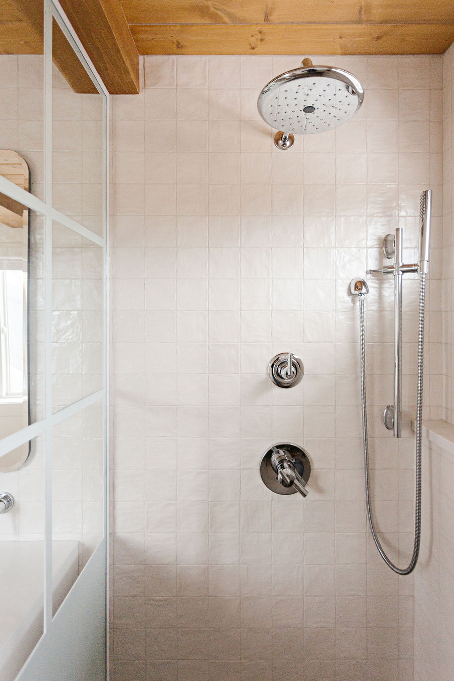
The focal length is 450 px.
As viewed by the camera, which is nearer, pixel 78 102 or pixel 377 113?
pixel 78 102

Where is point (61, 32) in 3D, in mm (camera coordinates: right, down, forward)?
(-394, -736, 1055)

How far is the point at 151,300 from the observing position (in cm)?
145

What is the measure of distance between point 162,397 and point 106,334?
0.27 meters

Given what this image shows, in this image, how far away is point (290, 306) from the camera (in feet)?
4.77

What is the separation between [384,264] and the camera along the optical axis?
1457mm

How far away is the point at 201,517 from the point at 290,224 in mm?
993

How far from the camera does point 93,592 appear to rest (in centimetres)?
132

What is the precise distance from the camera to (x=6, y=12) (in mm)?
776

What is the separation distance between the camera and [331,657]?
1.48 metres

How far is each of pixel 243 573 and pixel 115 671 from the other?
52 cm

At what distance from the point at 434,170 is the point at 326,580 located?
138 cm

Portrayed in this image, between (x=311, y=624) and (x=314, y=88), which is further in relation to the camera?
(x=311, y=624)

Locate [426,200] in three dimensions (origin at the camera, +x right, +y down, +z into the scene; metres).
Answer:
(0.55, -0.38, 1.22)

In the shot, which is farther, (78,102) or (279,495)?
(279,495)

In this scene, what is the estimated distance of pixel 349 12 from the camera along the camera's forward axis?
1.23 metres

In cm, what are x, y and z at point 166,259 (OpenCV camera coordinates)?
(-20, -26, 144)

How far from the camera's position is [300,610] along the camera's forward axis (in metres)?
1.48

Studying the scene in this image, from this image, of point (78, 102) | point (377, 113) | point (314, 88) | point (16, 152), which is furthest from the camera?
point (377, 113)

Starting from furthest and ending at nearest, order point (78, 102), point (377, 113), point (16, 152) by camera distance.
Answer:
point (377, 113)
point (78, 102)
point (16, 152)

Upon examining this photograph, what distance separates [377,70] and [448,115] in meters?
0.27

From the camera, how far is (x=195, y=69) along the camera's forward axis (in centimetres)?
142

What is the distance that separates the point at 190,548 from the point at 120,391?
564 millimetres
